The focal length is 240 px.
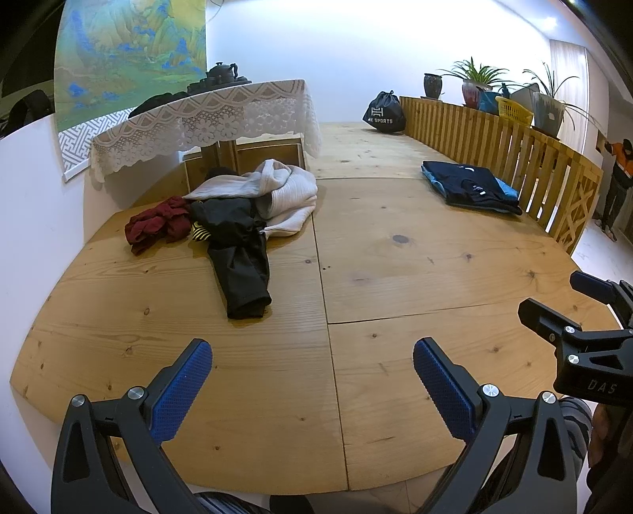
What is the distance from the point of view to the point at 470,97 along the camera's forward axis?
0.733m

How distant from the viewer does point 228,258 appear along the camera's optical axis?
1.171 ft

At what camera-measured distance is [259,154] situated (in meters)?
1.065

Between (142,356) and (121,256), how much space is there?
30.9cm

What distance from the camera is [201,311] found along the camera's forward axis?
313 mm

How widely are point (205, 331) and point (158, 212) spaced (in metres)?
0.321

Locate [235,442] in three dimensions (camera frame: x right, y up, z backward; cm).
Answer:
(-7.7, -16.9, -18.4)

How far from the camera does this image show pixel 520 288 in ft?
1.032

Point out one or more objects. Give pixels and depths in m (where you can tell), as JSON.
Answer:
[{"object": "lace-covered table", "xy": [206, 115]}, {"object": "wooden platform", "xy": [396, 257], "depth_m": 0.389}]

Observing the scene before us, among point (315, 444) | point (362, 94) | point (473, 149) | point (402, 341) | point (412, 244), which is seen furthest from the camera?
point (362, 94)

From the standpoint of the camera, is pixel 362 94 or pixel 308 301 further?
pixel 362 94

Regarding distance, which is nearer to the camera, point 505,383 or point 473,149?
point 505,383

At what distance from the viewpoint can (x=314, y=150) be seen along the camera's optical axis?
1.902ft

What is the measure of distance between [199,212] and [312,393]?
14.57 inches

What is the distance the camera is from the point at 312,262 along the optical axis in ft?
1.258

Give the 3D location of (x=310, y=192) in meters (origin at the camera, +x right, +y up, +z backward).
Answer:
(-0.009, 0.158, -0.488)

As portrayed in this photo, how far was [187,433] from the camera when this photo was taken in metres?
0.185

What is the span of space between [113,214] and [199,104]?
48.2 centimetres
